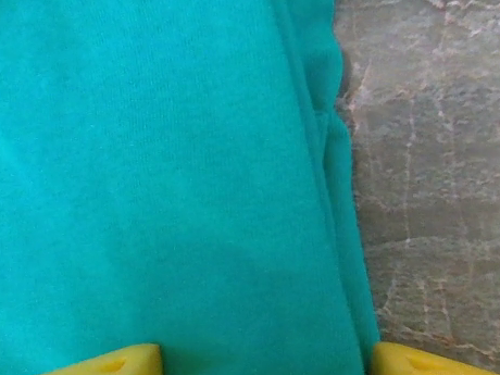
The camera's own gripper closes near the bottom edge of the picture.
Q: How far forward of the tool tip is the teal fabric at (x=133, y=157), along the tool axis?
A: 23 millimeters.
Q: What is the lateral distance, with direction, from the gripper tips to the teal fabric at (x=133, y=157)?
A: Left by 30 millimeters.
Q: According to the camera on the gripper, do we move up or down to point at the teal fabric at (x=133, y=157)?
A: Up.
